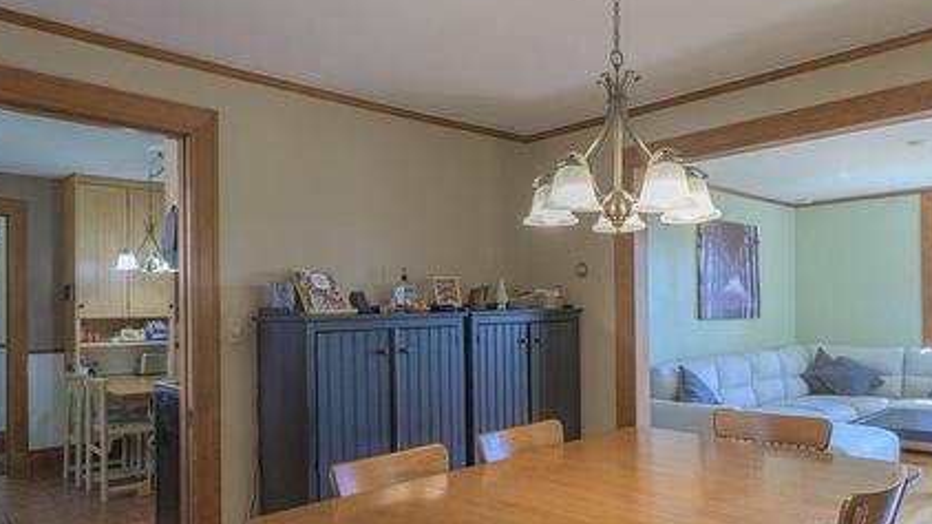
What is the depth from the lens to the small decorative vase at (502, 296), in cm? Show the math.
Edges: (500, 278), (502, 310)
Actual size across the view ≈ 17.5 cm
Apparent size = √((502 − 500)² + (310 − 278)²) = 32 px
Focal length ≈ 710 px
Depth = focal length × actual size / apparent size = 710 × 17.5 / 32 = 388.3 cm
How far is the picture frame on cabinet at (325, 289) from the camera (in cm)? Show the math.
Edges: (295, 274), (355, 311)
Actual size across the view ≈ 33.1 cm
Apparent size = √((355 − 295)² + (311 − 274)²) = 70 px
Depth = focal length × actual size / apparent size = 710 × 33.1 / 70 = 335.7 cm
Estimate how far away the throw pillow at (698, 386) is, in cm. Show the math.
Edges: (678, 396), (718, 396)
Actual size across the view ≈ 29.5 cm
Apparent size = 718 − 678 = 40 px
Depth = focal length × actual size / apparent size = 710 × 29.5 / 40 = 523.6 cm
